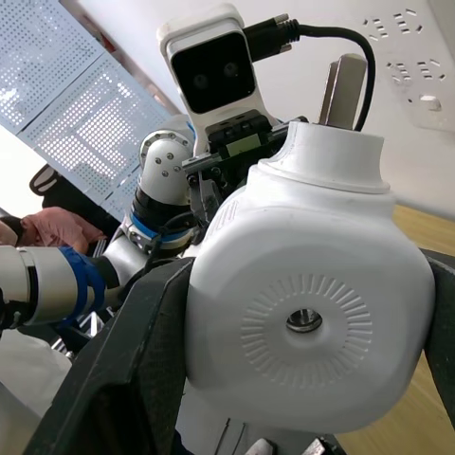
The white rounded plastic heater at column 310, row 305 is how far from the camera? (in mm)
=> 83
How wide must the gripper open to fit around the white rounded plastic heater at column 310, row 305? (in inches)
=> 2.1
